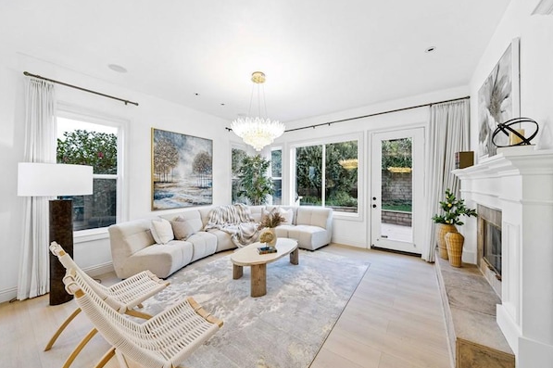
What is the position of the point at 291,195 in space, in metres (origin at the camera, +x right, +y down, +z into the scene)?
(0.41, 0.30, 5.53)

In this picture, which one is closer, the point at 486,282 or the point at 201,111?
the point at 486,282

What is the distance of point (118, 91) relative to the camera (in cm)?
347

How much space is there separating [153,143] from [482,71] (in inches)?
200

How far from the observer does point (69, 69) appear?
2.98 metres

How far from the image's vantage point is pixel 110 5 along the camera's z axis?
75.3 inches

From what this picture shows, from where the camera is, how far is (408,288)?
2.62 m

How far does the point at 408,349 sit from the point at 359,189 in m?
3.12

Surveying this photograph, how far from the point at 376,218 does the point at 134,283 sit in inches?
161

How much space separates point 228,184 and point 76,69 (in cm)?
323

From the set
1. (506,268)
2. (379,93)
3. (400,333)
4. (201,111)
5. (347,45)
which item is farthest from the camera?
(201,111)

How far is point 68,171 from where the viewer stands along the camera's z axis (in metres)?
2.33

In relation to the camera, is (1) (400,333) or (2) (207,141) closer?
(1) (400,333)

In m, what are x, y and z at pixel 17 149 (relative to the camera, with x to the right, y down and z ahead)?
(-3.11, -0.41, 2.60)

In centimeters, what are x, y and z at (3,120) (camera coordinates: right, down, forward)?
(-316, -73, 252)

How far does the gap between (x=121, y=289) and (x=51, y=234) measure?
131 cm

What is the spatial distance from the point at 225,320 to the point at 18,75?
12.3 feet

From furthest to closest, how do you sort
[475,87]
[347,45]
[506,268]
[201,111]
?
[201,111] > [475,87] > [347,45] > [506,268]

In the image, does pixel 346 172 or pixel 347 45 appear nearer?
pixel 347 45

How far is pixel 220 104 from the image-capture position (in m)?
4.26

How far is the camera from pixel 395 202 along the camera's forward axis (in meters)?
4.06

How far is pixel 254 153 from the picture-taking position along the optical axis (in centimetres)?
616

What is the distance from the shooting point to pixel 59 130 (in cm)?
301
